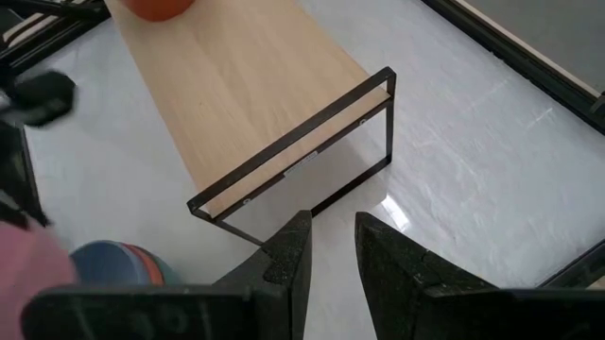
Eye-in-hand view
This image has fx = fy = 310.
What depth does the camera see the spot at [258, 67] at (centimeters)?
Approximately 32.7 centimeters.

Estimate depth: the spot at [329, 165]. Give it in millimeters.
Approximately 433 millimeters.

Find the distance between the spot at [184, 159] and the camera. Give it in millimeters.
Roughly 293 millimeters.

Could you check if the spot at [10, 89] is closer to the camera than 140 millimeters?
no

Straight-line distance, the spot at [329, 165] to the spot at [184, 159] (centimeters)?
Just about 20.5 centimeters.

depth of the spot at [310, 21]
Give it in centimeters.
Roughly 34.7 centimeters.

